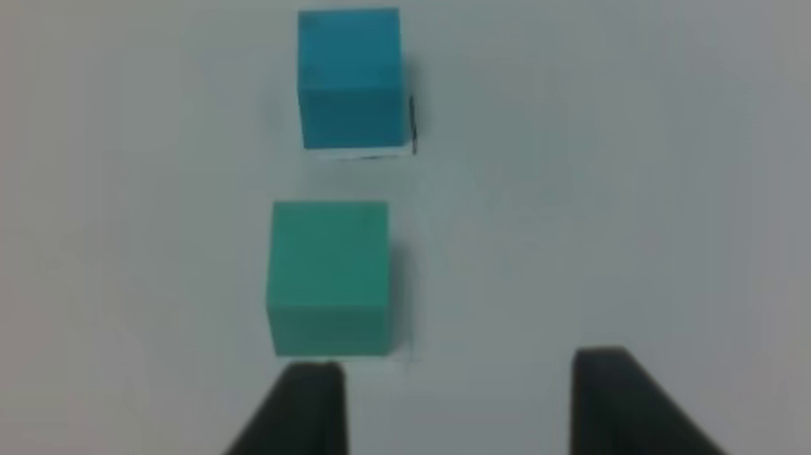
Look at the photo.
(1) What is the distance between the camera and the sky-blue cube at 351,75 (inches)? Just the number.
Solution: 16
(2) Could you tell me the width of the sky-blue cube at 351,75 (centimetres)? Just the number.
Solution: 4
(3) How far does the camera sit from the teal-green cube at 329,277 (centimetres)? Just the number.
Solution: 36
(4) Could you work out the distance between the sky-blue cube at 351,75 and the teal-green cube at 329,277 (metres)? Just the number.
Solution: 0.09
